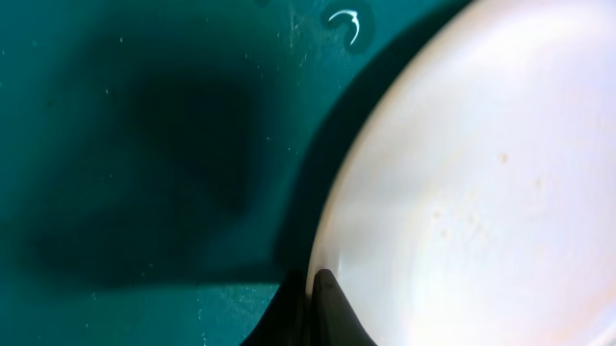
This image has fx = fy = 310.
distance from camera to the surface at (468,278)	11.6 centimeters
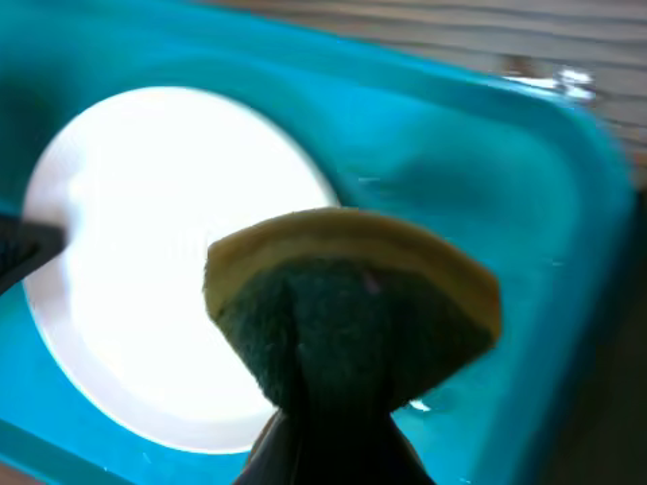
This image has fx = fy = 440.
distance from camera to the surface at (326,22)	19.4 centimeters
